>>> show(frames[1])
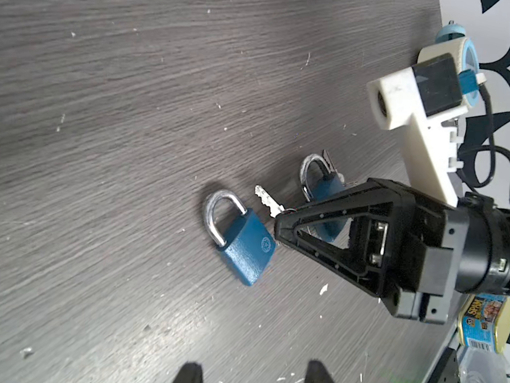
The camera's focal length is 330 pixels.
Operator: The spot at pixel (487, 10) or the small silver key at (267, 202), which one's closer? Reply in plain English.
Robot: The small silver key at (267, 202) is closer to the camera.
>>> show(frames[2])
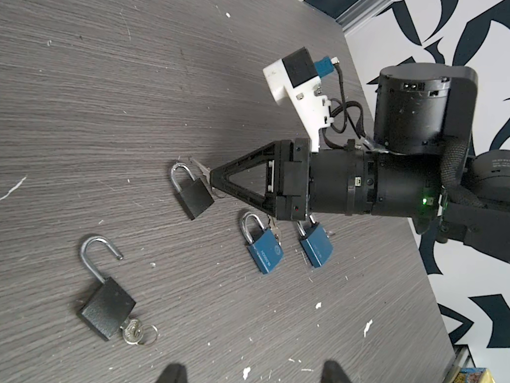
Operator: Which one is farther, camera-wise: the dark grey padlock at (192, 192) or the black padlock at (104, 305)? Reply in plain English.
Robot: The dark grey padlock is more distant.
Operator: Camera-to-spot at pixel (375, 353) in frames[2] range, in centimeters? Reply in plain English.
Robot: 47.0cm.
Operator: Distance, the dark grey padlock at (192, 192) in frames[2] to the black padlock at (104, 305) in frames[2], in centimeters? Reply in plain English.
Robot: Close to 12.4cm.
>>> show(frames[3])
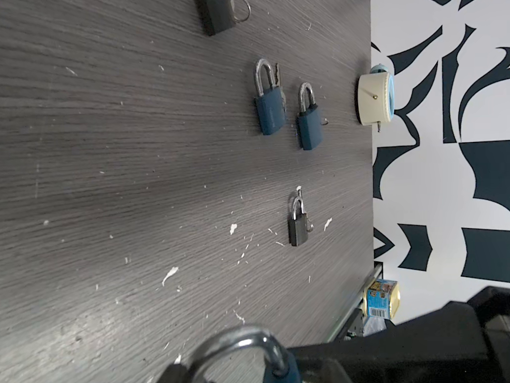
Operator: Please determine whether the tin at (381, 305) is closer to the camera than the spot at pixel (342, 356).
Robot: No
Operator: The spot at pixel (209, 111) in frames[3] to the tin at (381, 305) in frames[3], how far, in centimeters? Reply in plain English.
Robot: Estimated: 54.0cm.
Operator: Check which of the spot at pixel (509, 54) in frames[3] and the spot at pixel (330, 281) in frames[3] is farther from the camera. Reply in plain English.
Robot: It's the spot at pixel (509, 54) in frames[3].
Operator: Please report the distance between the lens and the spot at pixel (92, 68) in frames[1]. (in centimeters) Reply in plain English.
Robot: The depth is 17.0cm.
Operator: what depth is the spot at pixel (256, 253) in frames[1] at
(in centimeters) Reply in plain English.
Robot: Roughly 22.8cm from the viewpoint.
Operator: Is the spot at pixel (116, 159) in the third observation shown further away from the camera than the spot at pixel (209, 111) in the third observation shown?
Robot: No
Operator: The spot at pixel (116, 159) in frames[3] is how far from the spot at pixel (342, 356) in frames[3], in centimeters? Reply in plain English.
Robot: About 14.8cm, straight-line.
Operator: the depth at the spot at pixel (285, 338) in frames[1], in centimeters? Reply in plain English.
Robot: The camera is 26.8cm from the spot at pixel (285, 338) in frames[1].
